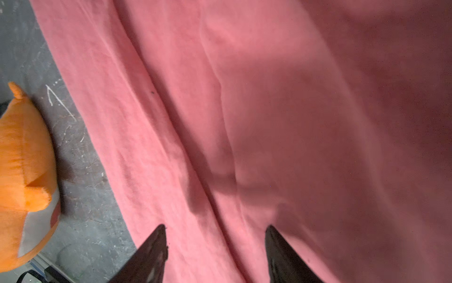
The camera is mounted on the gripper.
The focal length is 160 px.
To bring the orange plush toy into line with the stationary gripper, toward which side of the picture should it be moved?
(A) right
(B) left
A
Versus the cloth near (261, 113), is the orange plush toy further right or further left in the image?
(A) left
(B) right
A
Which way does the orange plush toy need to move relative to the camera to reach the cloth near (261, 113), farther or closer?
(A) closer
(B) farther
A
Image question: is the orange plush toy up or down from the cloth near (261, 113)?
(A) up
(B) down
B
